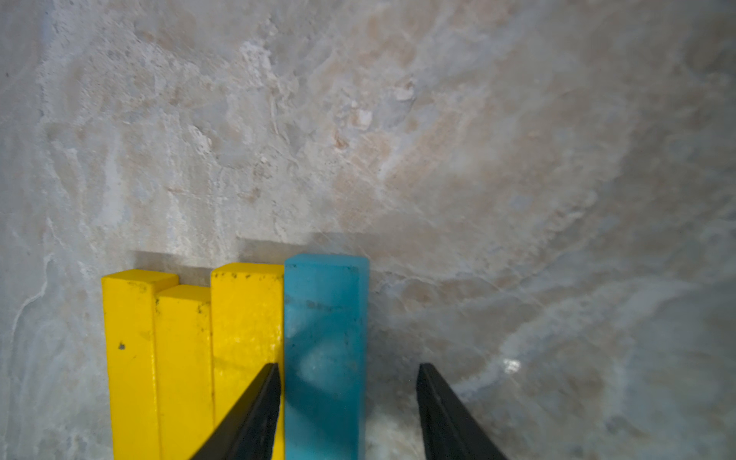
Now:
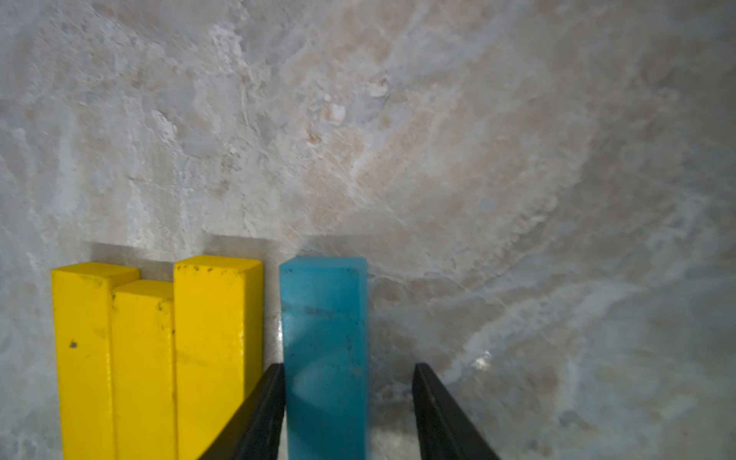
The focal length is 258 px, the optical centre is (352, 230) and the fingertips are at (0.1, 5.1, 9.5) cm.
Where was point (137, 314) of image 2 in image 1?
[178, 317]
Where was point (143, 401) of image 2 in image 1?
[184, 400]
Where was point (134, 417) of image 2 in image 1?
[176, 415]
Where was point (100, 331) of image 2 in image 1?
[145, 333]
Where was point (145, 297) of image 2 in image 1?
[185, 301]
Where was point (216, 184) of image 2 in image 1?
[248, 192]
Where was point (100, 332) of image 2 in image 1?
[145, 334]
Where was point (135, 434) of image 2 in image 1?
[177, 432]
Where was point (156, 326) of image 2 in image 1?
[196, 328]
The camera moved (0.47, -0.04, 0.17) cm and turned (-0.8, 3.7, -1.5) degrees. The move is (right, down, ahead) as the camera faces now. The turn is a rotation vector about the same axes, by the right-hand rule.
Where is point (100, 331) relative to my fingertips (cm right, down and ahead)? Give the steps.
In image 1: (145, 333)
Lens distortion: small
Corrected for the turn = (145, 333) rotated by (0.8, -3.7, 1.5) degrees = (115, 329)
Shift in x = 115 - 100 = 15 px
Pixels from centre = 115 - 352 = -237 px
Depth = (focal length · move right - pixels from centre · move ahead) / shift = (258 · 0.47 - (-237) · 0.17) / 15 = (121.26 - (-40.29)) / 15 = 161.55 / 15 = 10.8 cm
Right of the camera ≈ -10.6 cm
Down from the camera ≈ 3.9 cm
From the fingertips = (right, down, depth) - fingertips = (-10.6, 3.9, 10.8) - (0.1, 5.1, 9.5) = (-10.7, -1.2, 1.3) cm
Would closing now pinch that exact spot? no
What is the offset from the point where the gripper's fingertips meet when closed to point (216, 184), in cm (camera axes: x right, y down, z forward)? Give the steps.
In image 1: (248, 192)
Lens distortion: small
Corrected for the turn = (248, 192) rotated by (0.8, -3.7, 1.5) degrees = (229, 184)
Shift in x = 229 - 216 = 13 px
Pixels from centre = 229 - 352 = -123 px
Depth = (focal length · move right - pixels from centre · move ahead) / shift = (258 · 0.47 - (-123) · 0.17) / 13 = (121.26 - (-20.91)) / 13 = 142.17 / 13 = 10.9 cm
Right of the camera ≈ -5.7 cm
Down from the camera ≈ -1.8 cm
From the fingertips = (right, down, depth) - fingertips = (-5.7, -1.8, 10.9) - (0.1, 5.1, 9.5) = (-5.8, -6.9, 1.4) cm
Would closing now pinch that exact spot? no
